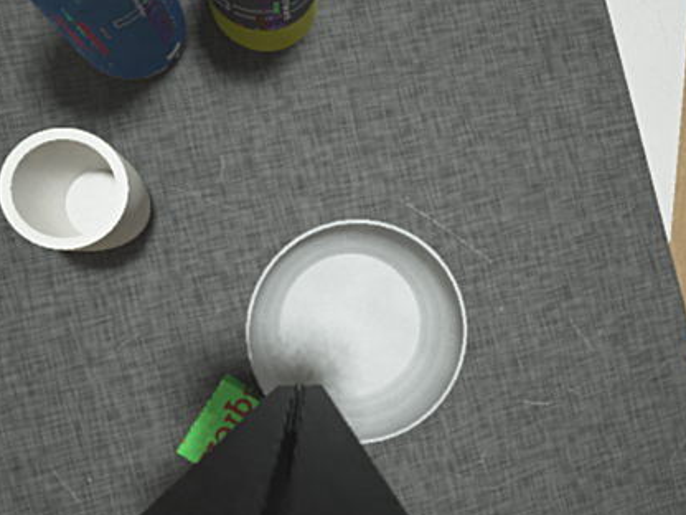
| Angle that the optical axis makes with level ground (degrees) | 82° |
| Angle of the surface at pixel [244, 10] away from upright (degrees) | 0° |
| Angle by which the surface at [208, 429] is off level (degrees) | 0° |
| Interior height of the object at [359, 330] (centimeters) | 2.4 cm |
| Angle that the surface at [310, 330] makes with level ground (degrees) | 0° |
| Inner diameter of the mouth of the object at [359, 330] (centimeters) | 9.2 cm |
